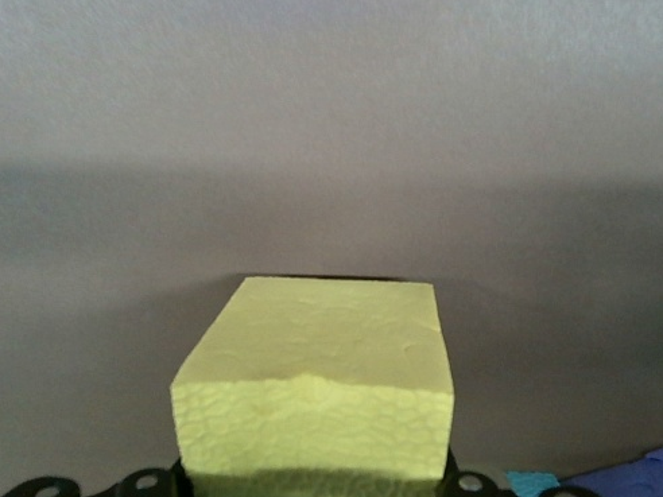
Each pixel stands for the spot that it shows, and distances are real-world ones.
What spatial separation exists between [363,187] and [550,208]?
2.48 inches

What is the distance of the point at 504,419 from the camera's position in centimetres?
19.3

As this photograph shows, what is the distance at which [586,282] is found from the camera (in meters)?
0.177

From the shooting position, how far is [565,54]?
15.8 centimetres

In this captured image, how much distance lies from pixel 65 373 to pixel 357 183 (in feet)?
0.412

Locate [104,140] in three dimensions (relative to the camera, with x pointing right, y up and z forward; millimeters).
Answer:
(-72, 34, 169)

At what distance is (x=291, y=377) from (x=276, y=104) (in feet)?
0.302

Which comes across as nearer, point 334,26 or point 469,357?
point 334,26

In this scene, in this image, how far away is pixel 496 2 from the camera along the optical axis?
154 millimetres

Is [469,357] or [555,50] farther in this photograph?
[469,357]

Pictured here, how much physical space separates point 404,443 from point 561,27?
0.428 feet

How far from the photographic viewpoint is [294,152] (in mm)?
168

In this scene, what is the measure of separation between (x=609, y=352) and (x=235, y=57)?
0.164 metres

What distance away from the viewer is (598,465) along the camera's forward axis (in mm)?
198

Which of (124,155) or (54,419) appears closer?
(124,155)

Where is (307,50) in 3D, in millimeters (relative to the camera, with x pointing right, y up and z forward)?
(-7, 60, 160)

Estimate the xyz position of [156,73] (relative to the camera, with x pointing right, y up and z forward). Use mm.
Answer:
(-53, 54, 163)

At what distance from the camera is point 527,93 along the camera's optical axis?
16.1 cm

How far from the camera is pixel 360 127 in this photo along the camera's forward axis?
165mm

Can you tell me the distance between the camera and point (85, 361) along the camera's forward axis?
0.625 feet

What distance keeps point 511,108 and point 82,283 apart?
6.05 inches
